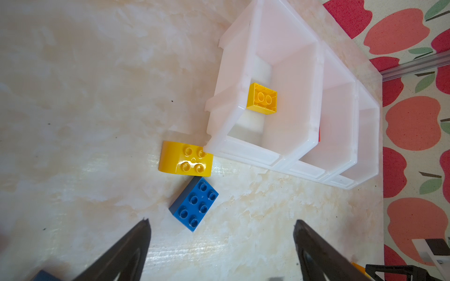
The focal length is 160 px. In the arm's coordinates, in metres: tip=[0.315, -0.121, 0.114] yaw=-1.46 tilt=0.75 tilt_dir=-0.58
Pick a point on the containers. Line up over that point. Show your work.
Containers: pixel (245, 151)
Going straight down, the gripper lands at: (174, 192)
Error right in the image ≈ 0.074 m
Error up in the image ≈ 0.043 m
Image right, in the arm's axes = (cos(yaw), sin(yaw)) = (cos(-1.46), sin(-1.46)) = (0.111, -0.994)
Image up, in the arm's axes = (-sin(yaw), cos(yaw)) = (0.994, 0.111)
Move = error right × image right + error up × image up = 0.074 × (0.111, -0.994) + 0.043 × (0.994, 0.111) = (0.051, -0.069) m
Target = tip + move = (0.315, -0.121) + (0.051, -0.069) = (0.366, -0.190) m
Length of the move = √(0.051² + (-0.069)²) = 0.086 m
Lined up before the move (within 0.02 m)? 0.086 ≥ 0.02, so no
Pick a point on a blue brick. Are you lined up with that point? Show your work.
Blue brick: pixel (194, 204)
Going straight down, the gripper lands at: (174, 192)
Error right in the image ≈ 0.015 m
Error up in the image ≈ -0.010 m
Image right, in the arm's axes = (cos(yaw), sin(yaw)) = (cos(-1.46), sin(-1.46)) = (0.111, -0.994)
Image up, in the arm's axes = (-sin(yaw), cos(yaw)) = (0.994, 0.111)
Move = error right × image right + error up × image up = 0.015 × (0.111, -0.994) + (-0.010) × (0.994, 0.111) = (-0.008, -0.016) m
Target = tip + move = (0.315, -0.121) + (-0.008, -0.016) = (0.307, -0.137) m
Length of the move = √((-0.008)² + (-0.016)²) = 0.018 m
Lined up (within 0.02 m)? 0.018 < 0.02, so yes
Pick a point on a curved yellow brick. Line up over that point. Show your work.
Curved yellow brick: pixel (185, 162)
Going straight down, the gripper lands at: (174, 192)
Error right in the image ≈ 0.005 m
Error up in the image ≈ 0.033 m
Image right, in the arm's axes = (cos(yaw), sin(yaw)) = (cos(-1.46), sin(-1.46)) = (0.111, -0.994)
Image up, in the arm's axes = (-sin(yaw), cos(yaw)) = (0.994, 0.111)
Move = error right × image right + error up × image up = 0.005 × (0.111, -0.994) + 0.033 × (0.994, 0.111) = (0.033, -0.001) m
Target = tip + move = (0.315, -0.121) + (0.033, -0.001) = (0.348, -0.122) m
Length of the move = √(0.033² + (-0.001)²) = 0.033 m
Lined up before the move (within 0.02 m)? 0.033 ≥ 0.02, so no
